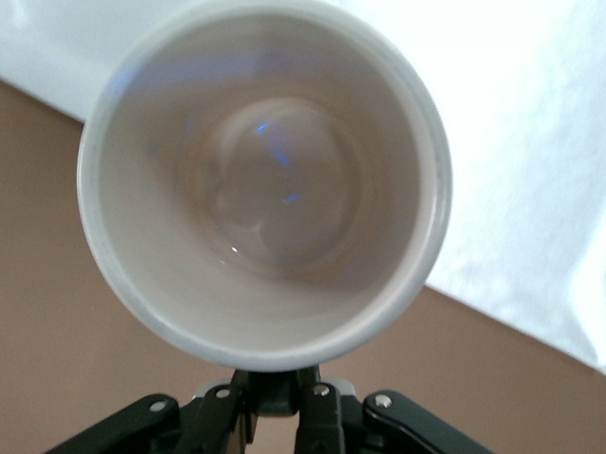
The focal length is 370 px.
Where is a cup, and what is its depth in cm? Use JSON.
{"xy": [263, 165], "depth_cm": 17.9}
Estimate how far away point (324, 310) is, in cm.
12.1
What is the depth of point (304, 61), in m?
0.128
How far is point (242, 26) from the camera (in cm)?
10.3
